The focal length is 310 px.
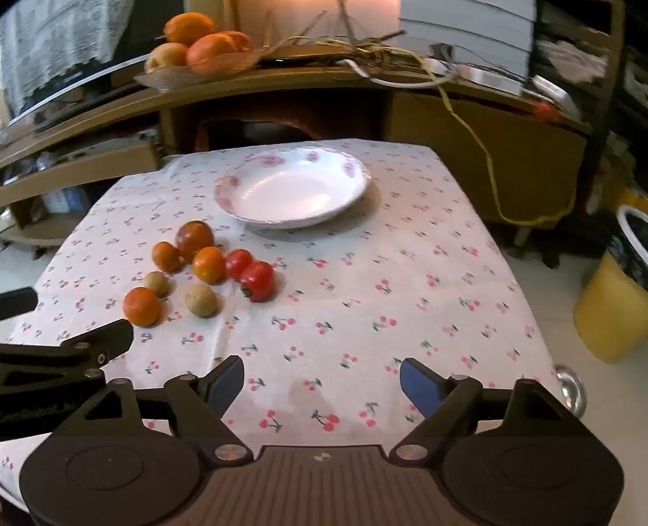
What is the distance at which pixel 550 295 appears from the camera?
613mm

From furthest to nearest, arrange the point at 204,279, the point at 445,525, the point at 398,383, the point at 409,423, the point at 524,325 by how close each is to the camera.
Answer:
the point at 204,279
the point at 524,325
the point at 398,383
the point at 409,423
the point at 445,525

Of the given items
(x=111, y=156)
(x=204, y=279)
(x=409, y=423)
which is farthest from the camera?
(x=111, y=156)

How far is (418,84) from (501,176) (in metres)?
0.247

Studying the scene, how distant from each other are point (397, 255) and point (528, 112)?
1.491ft

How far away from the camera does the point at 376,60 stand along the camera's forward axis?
1.616 ft

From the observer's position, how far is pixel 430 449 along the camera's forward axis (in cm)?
5.4

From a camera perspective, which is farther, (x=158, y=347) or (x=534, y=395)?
(x=158, y=347)

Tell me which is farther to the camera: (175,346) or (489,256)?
(489,256)

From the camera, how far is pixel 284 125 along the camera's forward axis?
55.0 cm

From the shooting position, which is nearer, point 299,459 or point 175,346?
point 299,459

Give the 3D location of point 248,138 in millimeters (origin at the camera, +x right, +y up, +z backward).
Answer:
(-156, 262, -595)

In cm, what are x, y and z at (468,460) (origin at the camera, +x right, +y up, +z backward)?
(2.9, -3.8, -4.7)

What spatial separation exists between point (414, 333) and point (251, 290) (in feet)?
0.449

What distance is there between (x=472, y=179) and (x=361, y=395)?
1.645ft

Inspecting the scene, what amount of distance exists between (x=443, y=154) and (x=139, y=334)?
54.5 centimetres

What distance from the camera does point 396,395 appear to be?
0.638 feet

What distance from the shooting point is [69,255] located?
32.2 cm

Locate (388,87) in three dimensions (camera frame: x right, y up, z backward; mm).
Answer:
(110, 305, -462)

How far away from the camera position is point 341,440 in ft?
0.566

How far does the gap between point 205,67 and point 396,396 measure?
507mm

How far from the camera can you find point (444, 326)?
23.3cm

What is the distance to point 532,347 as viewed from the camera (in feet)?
0.681
